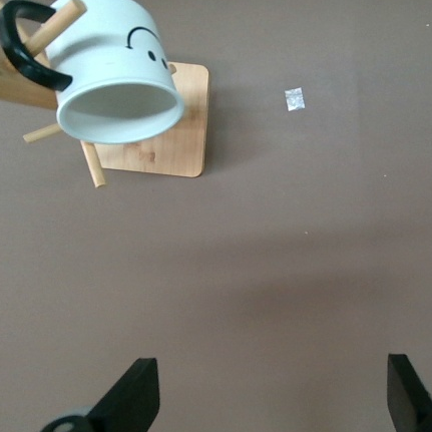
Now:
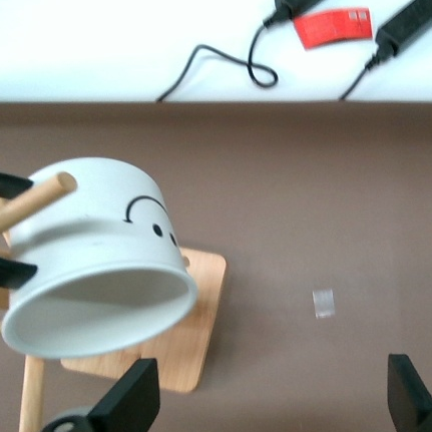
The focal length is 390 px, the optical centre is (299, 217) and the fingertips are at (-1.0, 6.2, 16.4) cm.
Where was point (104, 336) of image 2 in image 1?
[125, 132]
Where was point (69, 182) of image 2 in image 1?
[81, 5]
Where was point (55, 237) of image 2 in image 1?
[78, 50]
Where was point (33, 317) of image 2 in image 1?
[76, 113]
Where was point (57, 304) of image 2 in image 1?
[90, 105]
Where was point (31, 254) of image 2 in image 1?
[65, 64]
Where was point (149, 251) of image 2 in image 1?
[147, 71]
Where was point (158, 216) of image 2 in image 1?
[151, 44]
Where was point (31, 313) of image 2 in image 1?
[74, 109]
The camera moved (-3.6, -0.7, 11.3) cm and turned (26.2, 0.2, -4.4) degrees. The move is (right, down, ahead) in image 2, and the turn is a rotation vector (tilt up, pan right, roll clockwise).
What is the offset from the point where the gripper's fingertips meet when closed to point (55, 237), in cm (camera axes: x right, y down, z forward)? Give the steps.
In image 1: (78, 50)
Lens distortion: small
With the camera's turn undone = (78, 50) rotated by (-26.2, -0.2, 4.4) degrees = (101, 223)
Disparity in x = 101 − 55 = 46 px
Pixels from centre = 101 − 299 = -198 px
Depth = (focal length × move right − pixels from centre × move ahead) ÷ disparity = (390 × (-3.6) − (-198) × 11.3) ÷ 46 = (-1404 − (-2237.4)) ÷ 46 = 833.4 ÷ 46 = 18.1 cm
Right of the camera ≈ -11.5 cm
Down from the camera ≈ 0.9 cm
From the fingertips = (right, down, depth) − fingertips = (-11.5, 0.9, 18.1) − (-1.0, 6.2, 16.4) = (-10.5, -5.3, 1.7) cm
Would closing now pinch that exact spot? no
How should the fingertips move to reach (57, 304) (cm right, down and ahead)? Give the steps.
In image 1: (90, 105)
Lens distortion: small
With the camera's turn undone = (90, 105) rotated by (-26.2, -0.2, 4.4) degrees = (97, 271)
Disparity in x = 97 − 57 = 40 px
Pixels from centre = 97 − 299 = -202 px
Depth = (focal length × move right − pixels from centre × move ahead) ÷ disparity = (390 × (-3.6) − (-202) × 11.3) ÷ 40 = (-1404 − (-2282.6)) ÷ 40 = 878.6 ÷ 40 = 22.0 cm
Right of the camera = (x − centre x) × depth ÷ focal length = (57 − 299) × 22.0 ÷ 390 = -13.7 cm
Down from the camera = (y − centre y) × depth ÷ focal length = (304 − 217) × 22.0 ÷ 390 = 4.9 cm
From the fingertips = (right, down, depth) − fingertips = (-13.7, 4.9, 22.0) − (-1.0, 6.2, 16.4) = (-12.7, -1.3, 5.6) cm
Would closing now pinch that exact spot? no
